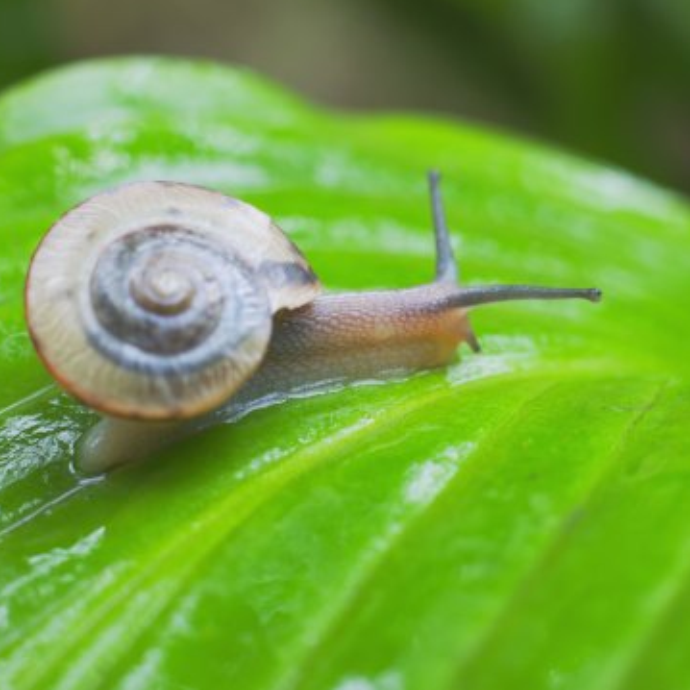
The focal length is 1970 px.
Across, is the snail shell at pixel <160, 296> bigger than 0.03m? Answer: no
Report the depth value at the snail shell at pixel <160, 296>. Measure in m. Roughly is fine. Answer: 0.12
